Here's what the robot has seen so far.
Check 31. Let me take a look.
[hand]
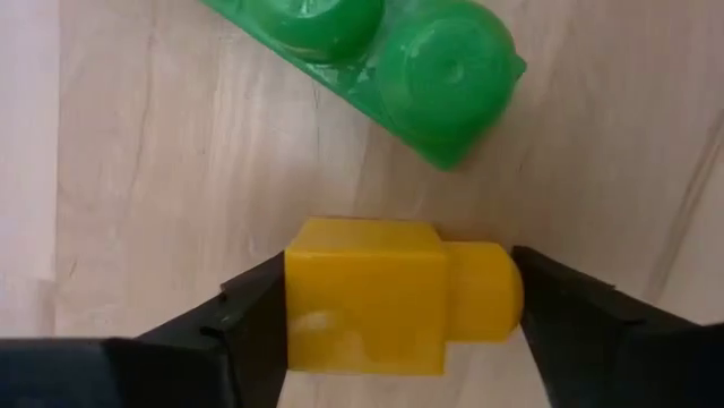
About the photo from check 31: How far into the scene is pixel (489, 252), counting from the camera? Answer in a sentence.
It's about 9.2 cm away.
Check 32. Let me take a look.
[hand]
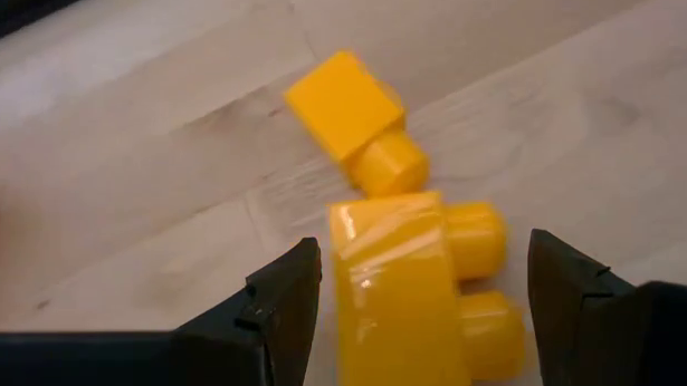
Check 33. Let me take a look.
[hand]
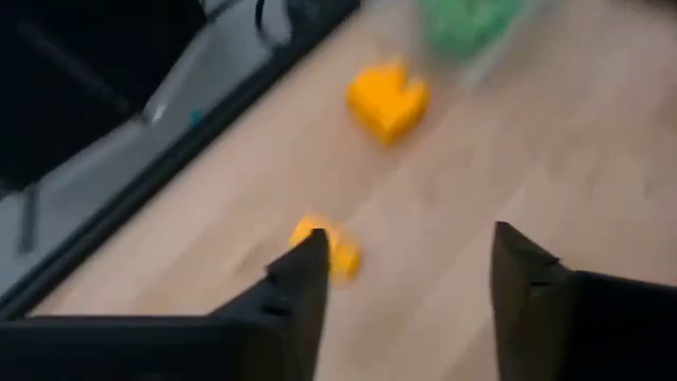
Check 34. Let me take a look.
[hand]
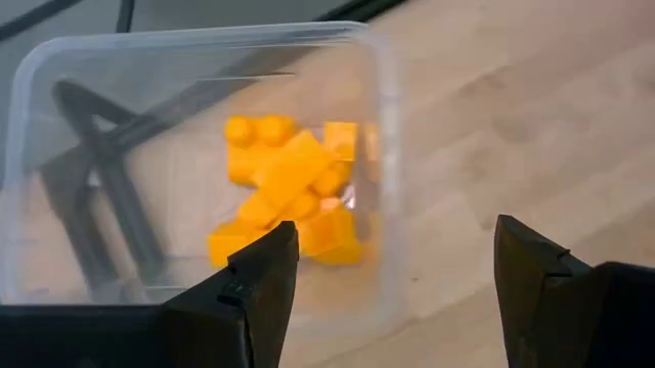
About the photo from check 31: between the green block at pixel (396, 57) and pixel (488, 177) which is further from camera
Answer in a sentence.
Pixel (488, 177) is the more distant one.
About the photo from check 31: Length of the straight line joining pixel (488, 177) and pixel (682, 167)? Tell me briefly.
Best guess: 5.4 cm.
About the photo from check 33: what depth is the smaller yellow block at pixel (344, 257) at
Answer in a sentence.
It's roughly 27.7 cm from the lens.
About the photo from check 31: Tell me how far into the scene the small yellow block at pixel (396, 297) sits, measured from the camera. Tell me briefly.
Depth: 8.2 cm.
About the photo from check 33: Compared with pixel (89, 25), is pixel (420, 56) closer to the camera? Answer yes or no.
Yes.
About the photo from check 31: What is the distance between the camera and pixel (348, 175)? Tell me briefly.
Roughly 10.8 cm from the viewpoint.
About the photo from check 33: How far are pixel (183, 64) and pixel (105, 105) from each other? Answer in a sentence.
I get 35.7 cm.
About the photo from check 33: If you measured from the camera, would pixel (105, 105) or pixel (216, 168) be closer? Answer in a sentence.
Pixel (216, 168) is the nearer one.
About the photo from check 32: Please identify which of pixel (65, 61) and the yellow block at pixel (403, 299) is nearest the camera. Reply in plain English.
The yellow block at pixel (403, 299), by the look of it.
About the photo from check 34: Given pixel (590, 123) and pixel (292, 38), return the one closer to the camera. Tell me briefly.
Looks like pixel (292, 38).
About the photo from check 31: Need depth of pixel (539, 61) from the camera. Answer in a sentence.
The camera is 9.8 cm from pixel (539, 61).
